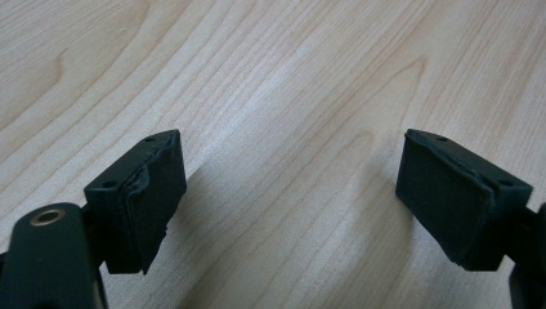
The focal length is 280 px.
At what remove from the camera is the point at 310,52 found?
0.129 m

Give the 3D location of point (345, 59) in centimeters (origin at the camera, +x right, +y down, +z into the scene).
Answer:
(3.3, -4.3, 12.7)

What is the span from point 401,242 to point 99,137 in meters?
0.119

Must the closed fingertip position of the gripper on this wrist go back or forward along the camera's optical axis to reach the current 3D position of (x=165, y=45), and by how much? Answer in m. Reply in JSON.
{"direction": "forward", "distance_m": 0.022}

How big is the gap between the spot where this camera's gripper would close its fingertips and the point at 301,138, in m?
0.007

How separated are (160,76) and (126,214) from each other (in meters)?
0.078

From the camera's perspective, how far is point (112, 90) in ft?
0.390

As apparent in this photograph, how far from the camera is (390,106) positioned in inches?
4.61

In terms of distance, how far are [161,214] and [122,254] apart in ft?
0.049

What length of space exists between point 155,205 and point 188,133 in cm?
4.2

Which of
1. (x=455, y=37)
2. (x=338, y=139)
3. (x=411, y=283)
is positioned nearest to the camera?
(x=411, y=283)

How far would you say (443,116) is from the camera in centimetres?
11.6

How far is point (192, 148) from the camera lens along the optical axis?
0.356ft

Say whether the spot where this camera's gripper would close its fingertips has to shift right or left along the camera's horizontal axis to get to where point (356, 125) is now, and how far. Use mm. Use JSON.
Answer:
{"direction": "right", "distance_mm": 29}

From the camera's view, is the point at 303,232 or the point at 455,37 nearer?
the point at 303,232

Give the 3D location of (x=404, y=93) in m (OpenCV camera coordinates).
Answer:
(0.057, -0.026, 0.120)

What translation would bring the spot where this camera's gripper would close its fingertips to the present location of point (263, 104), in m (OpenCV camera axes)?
(-0.009, -0.016, 0.009)

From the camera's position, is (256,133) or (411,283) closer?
(411,283)

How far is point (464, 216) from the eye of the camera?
0.066m

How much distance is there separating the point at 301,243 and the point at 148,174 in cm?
5.4

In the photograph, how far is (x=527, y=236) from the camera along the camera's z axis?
5.8 centimetres

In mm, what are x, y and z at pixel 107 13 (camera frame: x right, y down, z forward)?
(-83, -70, 138)

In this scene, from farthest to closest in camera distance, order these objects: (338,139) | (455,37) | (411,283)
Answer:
1. (455,37)
2. (338,139)
3. (411,283)

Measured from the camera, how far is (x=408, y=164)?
0.087 metres

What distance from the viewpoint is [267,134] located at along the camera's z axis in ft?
0.364

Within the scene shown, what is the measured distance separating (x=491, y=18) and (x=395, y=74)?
0.066 meters
